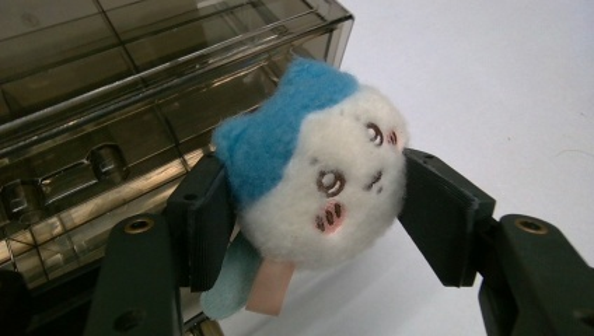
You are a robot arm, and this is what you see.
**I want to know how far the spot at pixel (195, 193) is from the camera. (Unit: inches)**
3

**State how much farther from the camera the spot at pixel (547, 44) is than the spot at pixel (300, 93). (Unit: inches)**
8

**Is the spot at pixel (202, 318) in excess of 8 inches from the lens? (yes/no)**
No

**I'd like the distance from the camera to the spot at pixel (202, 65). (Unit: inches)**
4

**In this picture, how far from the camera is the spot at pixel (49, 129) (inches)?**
4

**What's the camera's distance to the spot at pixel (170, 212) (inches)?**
3

